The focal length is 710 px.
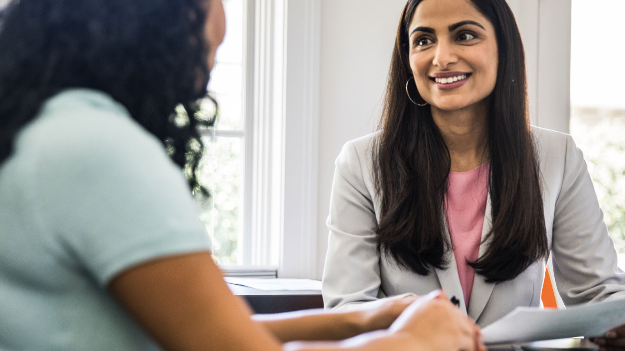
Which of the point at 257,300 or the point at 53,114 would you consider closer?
the point at 53,114

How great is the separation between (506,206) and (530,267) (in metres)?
0.14

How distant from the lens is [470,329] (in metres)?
0.82

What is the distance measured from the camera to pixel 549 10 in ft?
8.93

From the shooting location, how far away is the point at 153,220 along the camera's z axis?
0.59 meters

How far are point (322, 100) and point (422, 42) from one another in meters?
0.87

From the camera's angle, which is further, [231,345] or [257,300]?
[257,300]

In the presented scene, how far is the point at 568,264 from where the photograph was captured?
1491 millimetres

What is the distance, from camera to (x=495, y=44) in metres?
1.63

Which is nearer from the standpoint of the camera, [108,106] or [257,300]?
[108,106]

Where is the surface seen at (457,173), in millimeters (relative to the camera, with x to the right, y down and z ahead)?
(323, -5, 1585)

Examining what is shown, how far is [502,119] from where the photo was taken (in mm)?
1594

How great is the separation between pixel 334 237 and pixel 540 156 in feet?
1.62

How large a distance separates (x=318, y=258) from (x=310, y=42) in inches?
29.5

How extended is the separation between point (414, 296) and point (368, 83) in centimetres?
158

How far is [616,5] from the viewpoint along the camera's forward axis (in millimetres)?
3049

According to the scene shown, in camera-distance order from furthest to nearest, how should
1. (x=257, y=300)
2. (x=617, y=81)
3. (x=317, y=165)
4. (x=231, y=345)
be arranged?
(x=617, y=81), (x=317, y=165), (x=257, y=300), (x=231, y=345)

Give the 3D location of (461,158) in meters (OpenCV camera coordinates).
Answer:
(0.34, -0.04, 1.62)

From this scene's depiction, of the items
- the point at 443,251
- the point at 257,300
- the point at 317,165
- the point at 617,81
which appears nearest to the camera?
the point at 443,251

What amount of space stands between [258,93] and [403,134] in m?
1.07

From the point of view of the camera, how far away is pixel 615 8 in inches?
120

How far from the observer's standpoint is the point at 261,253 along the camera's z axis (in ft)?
8.32

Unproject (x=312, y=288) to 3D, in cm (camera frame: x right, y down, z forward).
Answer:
(0, 33, 207)
